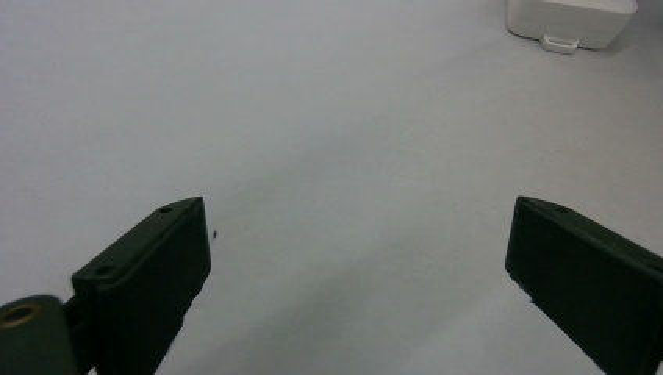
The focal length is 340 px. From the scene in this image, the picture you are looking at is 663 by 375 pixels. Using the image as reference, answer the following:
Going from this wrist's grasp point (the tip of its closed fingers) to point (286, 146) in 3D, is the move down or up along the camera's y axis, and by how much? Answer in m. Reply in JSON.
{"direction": "up", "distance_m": 0.031}

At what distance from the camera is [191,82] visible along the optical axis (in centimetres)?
21.6

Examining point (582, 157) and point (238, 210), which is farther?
point (582, 157)

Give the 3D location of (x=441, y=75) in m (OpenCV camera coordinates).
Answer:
(0.073, -0.074, 0.224)

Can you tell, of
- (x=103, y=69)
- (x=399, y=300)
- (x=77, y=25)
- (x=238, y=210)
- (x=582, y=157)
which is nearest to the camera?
(x=399, y=300)

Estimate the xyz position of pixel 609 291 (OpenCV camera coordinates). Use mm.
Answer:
(55, 21, 67)

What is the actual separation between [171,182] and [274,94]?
81 mm

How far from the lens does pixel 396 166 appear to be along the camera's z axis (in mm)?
183

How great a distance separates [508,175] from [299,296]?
12.6 centimetres

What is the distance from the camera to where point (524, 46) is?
24.5 centimetres

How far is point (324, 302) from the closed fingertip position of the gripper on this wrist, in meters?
0.05

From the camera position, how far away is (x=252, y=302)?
14.3cm

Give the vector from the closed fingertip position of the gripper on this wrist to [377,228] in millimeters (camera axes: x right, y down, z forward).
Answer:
(12, 12, 49)

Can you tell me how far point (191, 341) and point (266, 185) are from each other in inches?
3.07

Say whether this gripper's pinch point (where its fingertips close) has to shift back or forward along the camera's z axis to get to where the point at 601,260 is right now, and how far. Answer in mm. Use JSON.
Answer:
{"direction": "back", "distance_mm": 46}

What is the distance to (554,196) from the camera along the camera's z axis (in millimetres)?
175

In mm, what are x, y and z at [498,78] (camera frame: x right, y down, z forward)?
(110, -72, 224)

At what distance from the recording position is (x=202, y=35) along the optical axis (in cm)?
24.3

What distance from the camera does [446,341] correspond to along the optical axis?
0.449ft

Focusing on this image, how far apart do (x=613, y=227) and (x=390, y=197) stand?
11.1 cm

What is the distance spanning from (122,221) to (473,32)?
0.857 ft

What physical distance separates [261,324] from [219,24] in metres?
0.22

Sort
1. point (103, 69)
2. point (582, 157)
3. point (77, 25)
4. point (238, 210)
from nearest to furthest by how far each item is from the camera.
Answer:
point (238, 210)
point (582, 157)
point (103, 69)
point (77, 25)

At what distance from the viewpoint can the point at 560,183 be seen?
0.588 ft

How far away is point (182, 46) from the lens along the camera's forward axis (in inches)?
9.29

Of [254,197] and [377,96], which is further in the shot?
[377,96]

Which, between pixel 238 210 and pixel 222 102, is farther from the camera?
pixel 222 102
